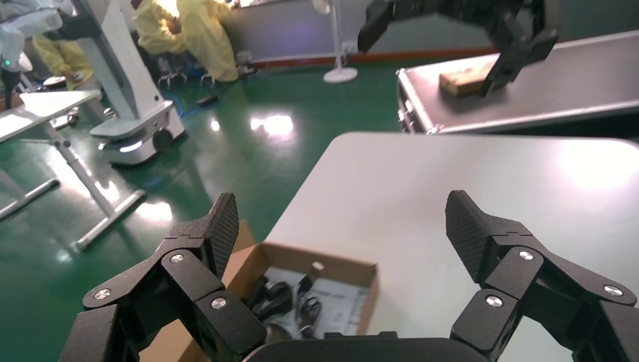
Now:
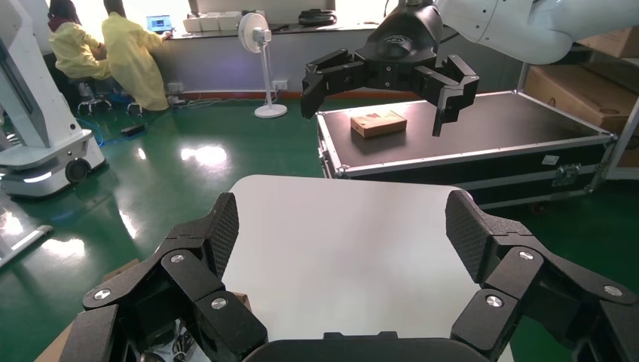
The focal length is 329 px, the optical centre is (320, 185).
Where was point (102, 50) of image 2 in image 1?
[176, 23]
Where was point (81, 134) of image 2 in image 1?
[163, 106]
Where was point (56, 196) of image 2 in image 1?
[146, 164]
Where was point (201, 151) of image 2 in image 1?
[269, 121]
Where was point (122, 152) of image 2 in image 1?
[199, 122]
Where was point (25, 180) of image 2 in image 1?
[121, 149]
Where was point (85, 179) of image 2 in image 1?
[169, 148]
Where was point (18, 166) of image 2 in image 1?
[115, 136]
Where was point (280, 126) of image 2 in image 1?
[351, 91]
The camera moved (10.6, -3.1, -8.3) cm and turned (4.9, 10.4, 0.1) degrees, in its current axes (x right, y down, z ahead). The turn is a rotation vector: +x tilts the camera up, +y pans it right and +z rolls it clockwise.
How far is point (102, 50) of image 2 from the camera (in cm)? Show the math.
Match in image 1: (176, 23)
Lens distortion: small
Without the rotation = (176, 23) rotated by (-4.9, -10.4, -0.1) degrees = (105, 43)
Parallax in y = 43 - 50 = -7 px, too small to triangulate
Estimated depth ≈ 341.4 cm
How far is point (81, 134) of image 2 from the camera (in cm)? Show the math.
Match in image 1: (163, 106)
Lens distortion: small
Without the rotation = (163, 106) rotated by (-4.9, -10.4, -0.1) degrees = (85, 128)
Parallax in y = 128 - 134 = -6 px, too small to triangulate
Estimated depth ≈ 236.4 cm
